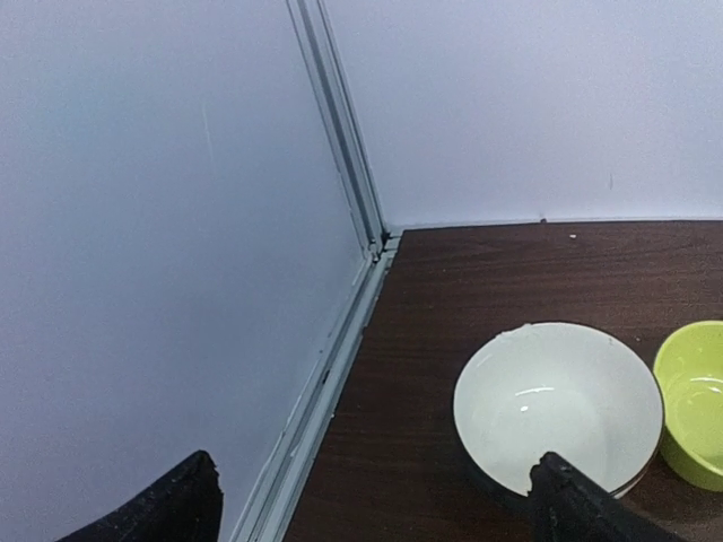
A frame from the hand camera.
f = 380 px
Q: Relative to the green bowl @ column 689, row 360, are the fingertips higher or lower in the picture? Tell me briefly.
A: The fingertips are lower in the picture.
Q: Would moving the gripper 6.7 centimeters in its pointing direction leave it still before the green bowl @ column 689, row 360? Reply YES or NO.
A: YES
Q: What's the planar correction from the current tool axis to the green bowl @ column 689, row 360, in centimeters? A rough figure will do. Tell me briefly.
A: Go 21 centimeters to the right and 4 centimeters down.
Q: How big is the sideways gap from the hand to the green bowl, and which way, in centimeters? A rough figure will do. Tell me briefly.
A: 21 centimeters to the right, approximately.
